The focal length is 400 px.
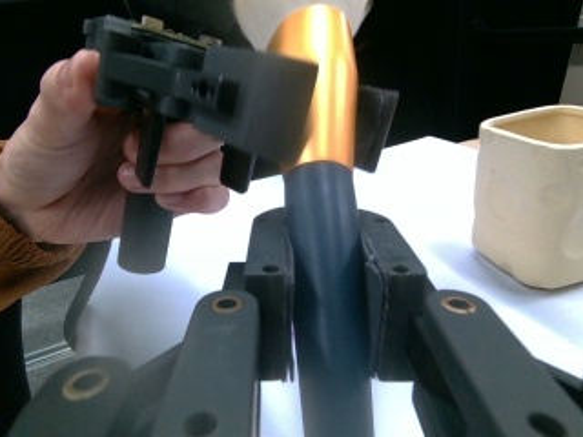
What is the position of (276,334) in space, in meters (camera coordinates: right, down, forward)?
(-0.003, 0.022, 0.075)

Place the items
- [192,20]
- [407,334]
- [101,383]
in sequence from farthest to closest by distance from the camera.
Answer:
[192,20] → [407,334] → [101,383]

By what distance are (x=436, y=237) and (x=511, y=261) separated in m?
0.080

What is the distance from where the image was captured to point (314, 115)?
93mm

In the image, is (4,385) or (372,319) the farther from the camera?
(4,385)

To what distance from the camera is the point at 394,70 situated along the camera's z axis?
2.923 ft

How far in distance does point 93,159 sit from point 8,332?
13.09 inches

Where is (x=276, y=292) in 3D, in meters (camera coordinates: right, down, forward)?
(-0.003, 0.014, 0.073)

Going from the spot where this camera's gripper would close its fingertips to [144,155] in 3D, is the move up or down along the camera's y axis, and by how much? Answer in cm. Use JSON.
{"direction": "up", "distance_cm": 2.9}

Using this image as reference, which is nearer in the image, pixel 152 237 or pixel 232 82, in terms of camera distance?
pixel 232 82

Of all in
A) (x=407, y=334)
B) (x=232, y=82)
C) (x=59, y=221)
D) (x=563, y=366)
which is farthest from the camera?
(x=563, y=366)

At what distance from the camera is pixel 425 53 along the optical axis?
92.2 cm

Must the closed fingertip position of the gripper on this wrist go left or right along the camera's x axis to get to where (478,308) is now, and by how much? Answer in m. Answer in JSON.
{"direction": "right", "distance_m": 0.025}

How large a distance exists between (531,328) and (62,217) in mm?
285

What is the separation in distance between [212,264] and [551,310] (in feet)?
0.886

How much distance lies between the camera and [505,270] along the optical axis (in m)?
0.299

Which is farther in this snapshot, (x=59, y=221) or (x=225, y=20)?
(x=59, y=221)

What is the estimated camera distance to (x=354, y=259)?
84mm

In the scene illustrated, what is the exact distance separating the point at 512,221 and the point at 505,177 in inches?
1.22

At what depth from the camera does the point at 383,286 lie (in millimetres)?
74

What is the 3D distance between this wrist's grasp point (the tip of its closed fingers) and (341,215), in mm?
30

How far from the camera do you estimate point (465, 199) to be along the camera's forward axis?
0.423 meters

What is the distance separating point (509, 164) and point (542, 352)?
0.391ft

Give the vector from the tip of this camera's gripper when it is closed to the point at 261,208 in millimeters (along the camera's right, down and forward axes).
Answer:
(-42, -18, 356)

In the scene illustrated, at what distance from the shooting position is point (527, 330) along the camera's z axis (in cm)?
25.3

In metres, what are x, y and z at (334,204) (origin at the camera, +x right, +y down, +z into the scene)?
(0.009, -0.003, 0.084)

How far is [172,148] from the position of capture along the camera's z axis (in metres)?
0.173
